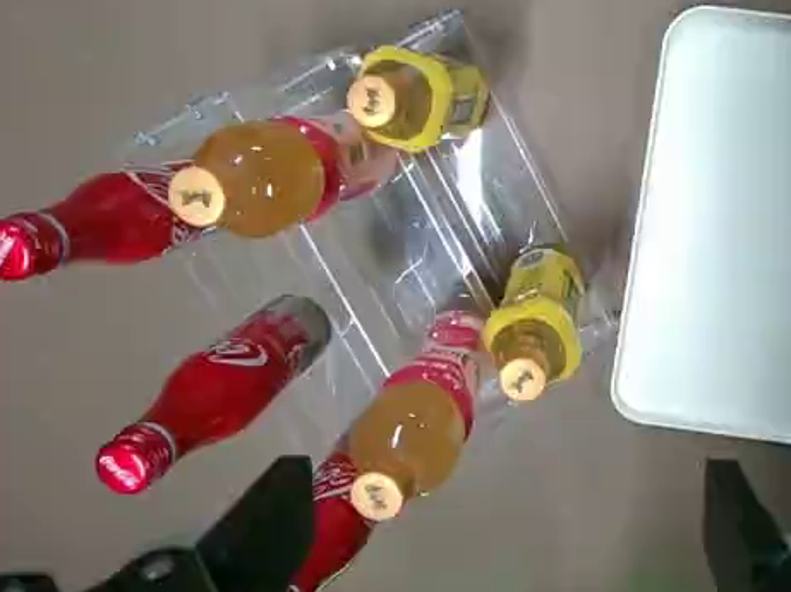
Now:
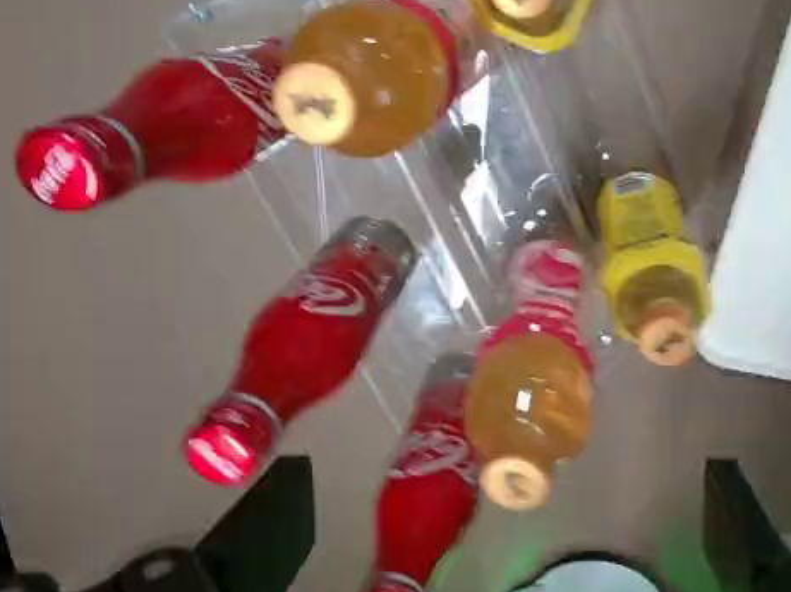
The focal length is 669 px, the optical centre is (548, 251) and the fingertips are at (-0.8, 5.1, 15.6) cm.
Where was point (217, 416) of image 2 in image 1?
[124, 437]
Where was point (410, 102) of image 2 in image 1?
[287, 193]
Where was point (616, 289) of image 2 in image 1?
[492, 341]
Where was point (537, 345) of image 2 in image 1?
[418, 390]
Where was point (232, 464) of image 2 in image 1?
[134, 476]
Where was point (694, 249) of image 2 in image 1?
[558, 305]
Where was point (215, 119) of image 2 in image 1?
[134, 215]
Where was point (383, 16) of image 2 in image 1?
[267, 131]
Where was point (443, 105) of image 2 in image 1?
[323, 196]
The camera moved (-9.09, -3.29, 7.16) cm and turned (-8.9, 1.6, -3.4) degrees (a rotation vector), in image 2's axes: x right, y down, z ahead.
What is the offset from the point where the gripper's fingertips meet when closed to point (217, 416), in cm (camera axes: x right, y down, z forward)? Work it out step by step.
Match in image 1: (124, 437)
Lens distortion: small
Without the rotation = (124, 437) rotated by (8.9, -1.6, 3.4) degrees = (102, 306)
Shift in x = 102 - 217 = -115 px
Pixels from centre = 102 - 548 = -446 px
Depth = (focal length × move right - pixels from centre × move ahead) / shift = (669 × (-9.09) - (-446) × 7.16) / (-115) = (-6081.21 - (-3193.36)) / (-115) = -2887.85 / (-115) = 25.1 cm
Right of the camera ≈ -12.6 cm
Down from the camera ≈ 6.3 cm
Offset = (right, down, depth) - fingertips = (-12.6, 6.3, 25.1) - (-0.8, 5.1, 15.6) = (-11.8, 1.2, 9.5) cm
Would closing now pinch that exact spot? no
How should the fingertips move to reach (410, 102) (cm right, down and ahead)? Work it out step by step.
Match in image 1: (287, 193)
Lens distortion: small
Without the rotation = (287, 193) rotated by (8.9, -1.6, 3.4) degrees = (265, 68)
Shift in x = 265 - 410 = -145 px
Pixels from centre = 265 - 548 = -283 px
Depth = (focal length × move right - pixels from centre × move ahead) / shift = (669 × (-9.09) - (-283) × 7.16) / (-145) = (-6081.21 - (-2026.28)) / (-145) = -4054.93 / (-145) = 28.0 cm
Right of the camera = (x - centre x) × depth / focal length = (410 - 548) × 28.0 / 669 = -5.8 cm
Down from the camera = (y - centre y) × depth / focal length = (102 - 251) × 28.0 / 669 = -6.2 cm
Offset = (right, down, depth) - fingertips = (-5.8, -6.2, 28.0) - (-0.8, 5.1, 15.6) = (-5.0, -11.3, 12.4) cm
Would closing now pinch that exact spot? no
